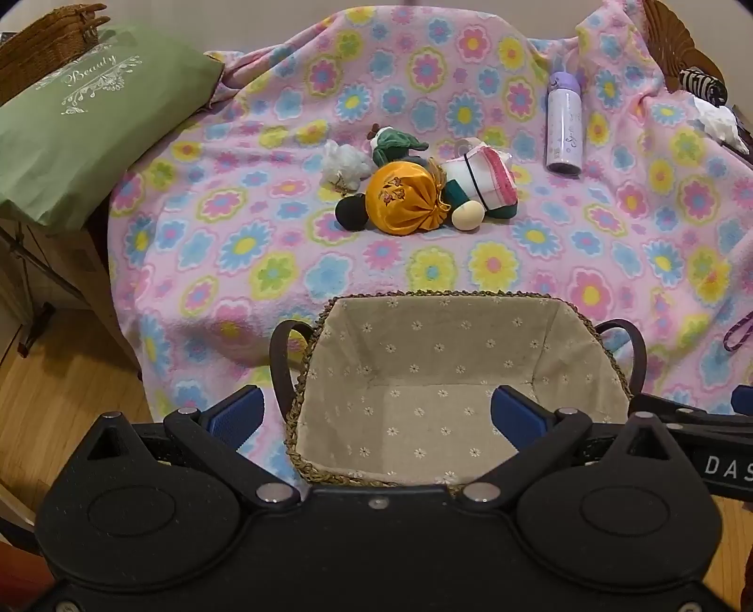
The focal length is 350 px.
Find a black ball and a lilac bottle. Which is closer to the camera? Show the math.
Black ball: at (351, 213), depth ≈ 37.7 cm
Lilac bottle: at (563, 123), depth ≈ 46.7 cm
Depths: 37.7 < 46.7
Answer: black ball
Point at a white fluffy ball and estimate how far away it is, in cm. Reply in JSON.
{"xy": [343, 163], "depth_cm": 42.5}
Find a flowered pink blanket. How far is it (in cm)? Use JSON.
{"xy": [235, 245], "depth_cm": 37.7}
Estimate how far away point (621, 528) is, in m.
0.040
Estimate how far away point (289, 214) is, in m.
0.403
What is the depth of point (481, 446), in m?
0.279
